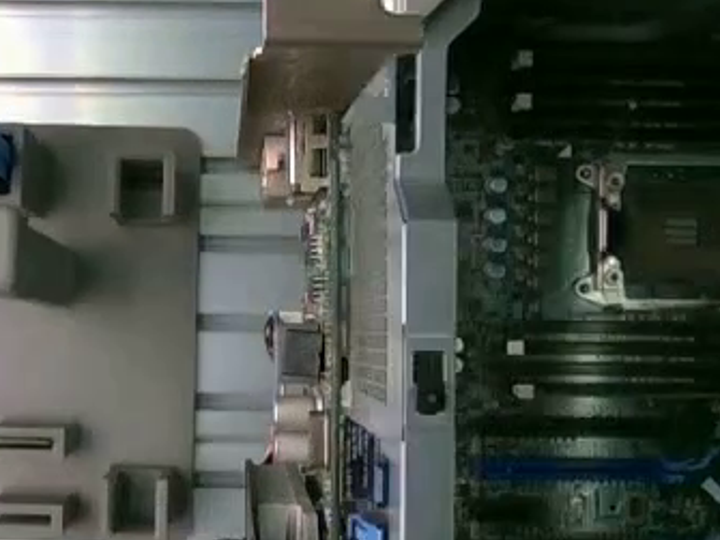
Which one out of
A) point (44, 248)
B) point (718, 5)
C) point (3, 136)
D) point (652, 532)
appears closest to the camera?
point (44, 248)

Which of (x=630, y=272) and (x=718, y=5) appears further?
(x=630, y=272)

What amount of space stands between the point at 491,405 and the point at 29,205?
24.1 centimetres

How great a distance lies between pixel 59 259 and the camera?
0.37 meters

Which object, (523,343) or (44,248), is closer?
(44,248)

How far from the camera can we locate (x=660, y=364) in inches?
17.05

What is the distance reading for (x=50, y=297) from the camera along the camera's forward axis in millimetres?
355

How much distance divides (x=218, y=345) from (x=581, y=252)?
184 millimetres

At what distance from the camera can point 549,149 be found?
1.425 feet

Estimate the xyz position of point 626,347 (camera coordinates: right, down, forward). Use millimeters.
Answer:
(129, 39, 431)

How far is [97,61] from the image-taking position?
16.75 inches

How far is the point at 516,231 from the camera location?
42.9cm

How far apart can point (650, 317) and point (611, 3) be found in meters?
0.15

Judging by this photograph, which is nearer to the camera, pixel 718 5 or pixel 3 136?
pixel 3 136

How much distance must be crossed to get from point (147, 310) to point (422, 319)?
0.633 ft

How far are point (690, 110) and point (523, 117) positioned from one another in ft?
0.28

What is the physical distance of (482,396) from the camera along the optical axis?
420 mm

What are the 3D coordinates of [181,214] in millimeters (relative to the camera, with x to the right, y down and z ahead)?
(-90, -28, 420)

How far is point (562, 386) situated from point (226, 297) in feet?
0.56

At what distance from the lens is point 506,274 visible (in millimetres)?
426

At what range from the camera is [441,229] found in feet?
0.88

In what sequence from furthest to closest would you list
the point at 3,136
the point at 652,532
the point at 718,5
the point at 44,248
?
the point at 652,532
the point at 718,5
the point at 3,136
the point at 44,248

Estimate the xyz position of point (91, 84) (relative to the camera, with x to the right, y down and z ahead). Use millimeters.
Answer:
(-137, -94, 424)
